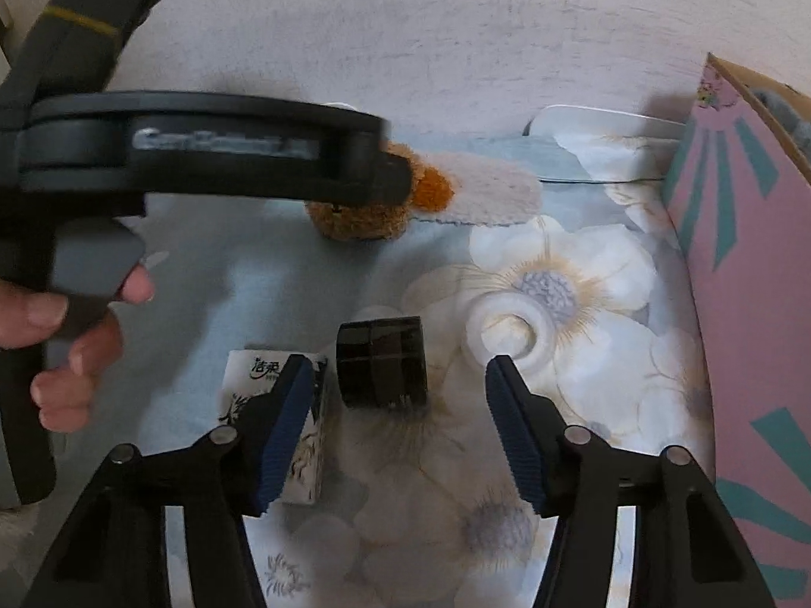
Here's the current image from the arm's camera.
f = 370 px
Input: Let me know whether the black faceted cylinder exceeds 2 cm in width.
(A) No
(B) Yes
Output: B
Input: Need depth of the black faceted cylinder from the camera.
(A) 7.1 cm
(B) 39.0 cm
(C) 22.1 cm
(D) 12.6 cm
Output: D
